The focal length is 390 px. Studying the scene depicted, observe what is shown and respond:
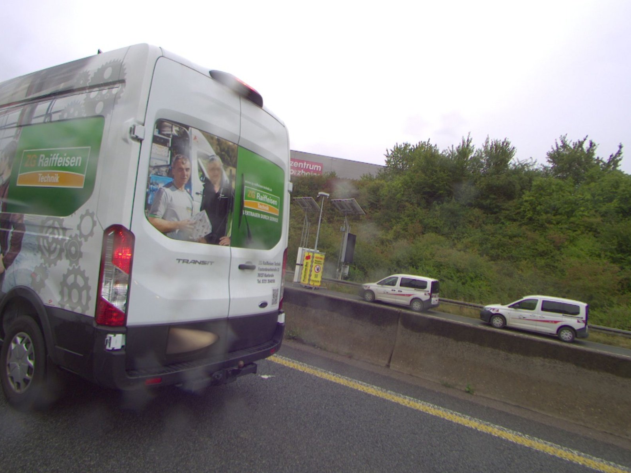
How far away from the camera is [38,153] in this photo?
3060 mm

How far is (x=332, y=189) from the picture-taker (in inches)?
1702

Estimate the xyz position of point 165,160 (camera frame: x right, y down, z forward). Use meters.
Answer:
(-0.99, -0.48, 2.57)

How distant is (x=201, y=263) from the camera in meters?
2.79

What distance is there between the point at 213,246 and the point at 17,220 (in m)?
1.56

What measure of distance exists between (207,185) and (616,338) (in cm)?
2247

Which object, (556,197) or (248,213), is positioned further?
(556,197)

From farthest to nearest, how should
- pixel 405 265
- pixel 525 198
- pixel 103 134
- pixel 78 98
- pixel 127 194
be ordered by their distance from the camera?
1. pixel 525 198
2. pixel 405 265
3. pixel 78 98
4. pixel 103 134
5. pixel 127 194

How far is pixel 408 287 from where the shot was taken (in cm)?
2078

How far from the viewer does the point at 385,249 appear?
33.3 meters

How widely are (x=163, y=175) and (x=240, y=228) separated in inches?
30.2

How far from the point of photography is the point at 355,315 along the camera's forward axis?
6026 mm

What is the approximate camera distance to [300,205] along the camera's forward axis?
3.87 meters

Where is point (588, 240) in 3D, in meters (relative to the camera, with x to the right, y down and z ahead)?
(18.47, 0.27, 26.30)

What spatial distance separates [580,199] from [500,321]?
623 inches

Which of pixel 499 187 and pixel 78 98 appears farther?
pixel 499 187

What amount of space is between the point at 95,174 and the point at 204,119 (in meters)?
0.82

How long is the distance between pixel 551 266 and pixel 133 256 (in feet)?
98.1

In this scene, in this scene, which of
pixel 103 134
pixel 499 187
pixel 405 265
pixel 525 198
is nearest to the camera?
pixel 103 134

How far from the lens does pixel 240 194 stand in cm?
308

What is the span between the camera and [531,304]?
17798 mm

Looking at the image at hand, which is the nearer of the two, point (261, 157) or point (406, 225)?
point (261, 157)

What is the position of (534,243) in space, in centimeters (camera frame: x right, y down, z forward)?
(1606, 47, 2851)
